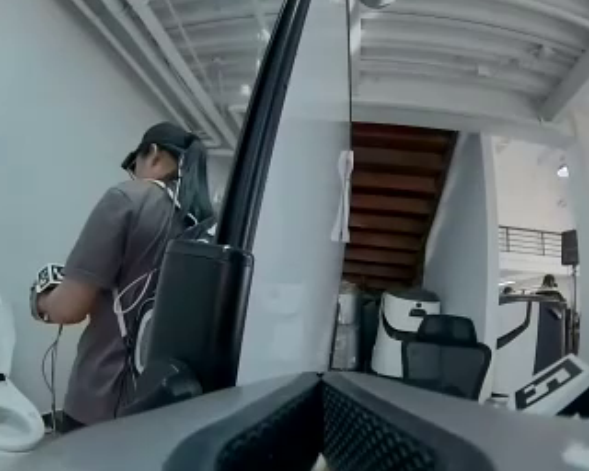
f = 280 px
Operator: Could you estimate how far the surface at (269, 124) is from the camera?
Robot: 0.142 m, roughly.
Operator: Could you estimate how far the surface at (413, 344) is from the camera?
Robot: 1.476 m, roughly.
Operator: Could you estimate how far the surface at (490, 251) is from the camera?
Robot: 1.722 m, roughly.
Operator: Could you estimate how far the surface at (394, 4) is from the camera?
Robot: 1.324 m, roughly.
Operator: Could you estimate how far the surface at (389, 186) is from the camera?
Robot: 2.612 m, roughly.
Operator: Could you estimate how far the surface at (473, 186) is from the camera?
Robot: 2.023 m, roughly.
